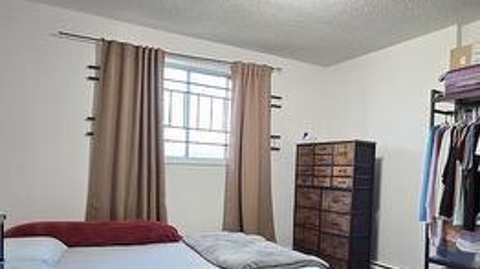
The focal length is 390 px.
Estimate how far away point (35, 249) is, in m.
2.287
